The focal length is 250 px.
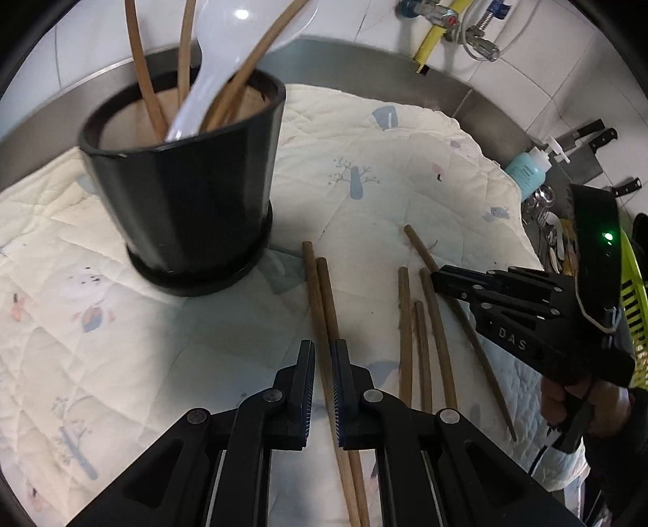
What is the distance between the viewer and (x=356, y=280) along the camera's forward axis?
18.2cm

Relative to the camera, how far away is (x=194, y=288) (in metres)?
0.138

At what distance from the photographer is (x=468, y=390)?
0.165 m

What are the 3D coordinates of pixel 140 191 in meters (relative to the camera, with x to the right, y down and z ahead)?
(-0.067, -0.033, 0.068)

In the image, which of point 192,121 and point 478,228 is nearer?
point 192,121

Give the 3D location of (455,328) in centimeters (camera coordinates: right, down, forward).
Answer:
(11.0, 4.0, 18.7)

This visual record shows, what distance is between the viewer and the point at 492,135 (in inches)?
13.75

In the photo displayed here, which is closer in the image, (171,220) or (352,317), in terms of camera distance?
(171,220)

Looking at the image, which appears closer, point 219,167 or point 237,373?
point 219,167

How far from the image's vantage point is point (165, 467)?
46 millimetres

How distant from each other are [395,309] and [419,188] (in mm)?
155

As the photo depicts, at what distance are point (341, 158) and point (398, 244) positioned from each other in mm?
111

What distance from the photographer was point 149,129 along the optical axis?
0.318 feet

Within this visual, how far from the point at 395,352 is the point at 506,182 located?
348mm

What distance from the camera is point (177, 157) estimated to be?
0.207 ft

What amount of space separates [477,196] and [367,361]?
287mm

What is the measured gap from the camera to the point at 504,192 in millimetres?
296
